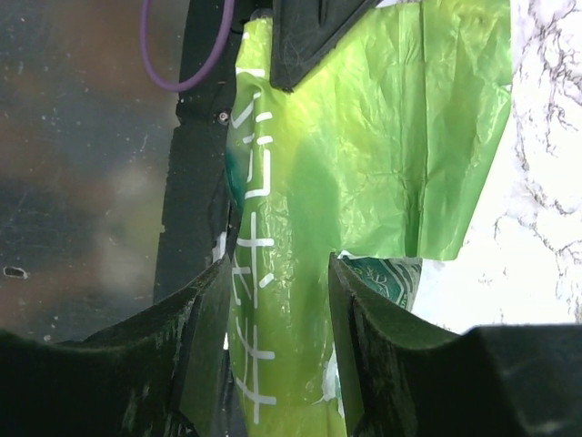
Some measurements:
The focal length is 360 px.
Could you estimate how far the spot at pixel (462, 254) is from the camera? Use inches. Approximately 12.6 in
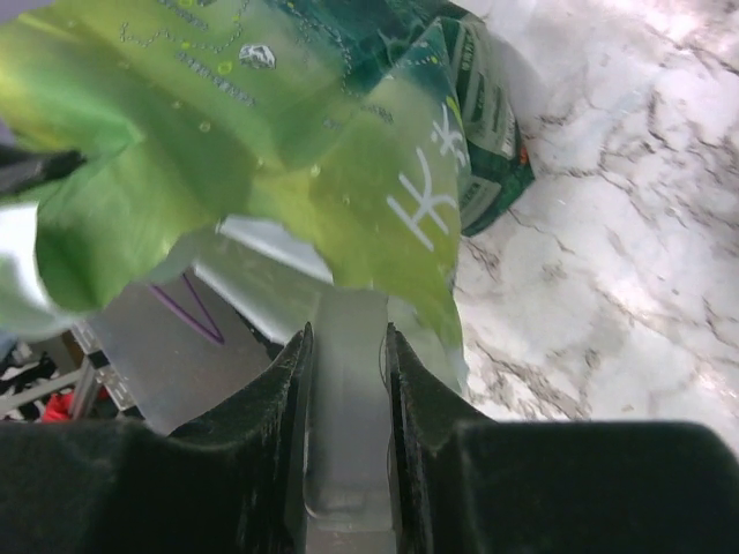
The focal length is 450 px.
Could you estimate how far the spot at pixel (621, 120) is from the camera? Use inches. Approximately 9.7 in
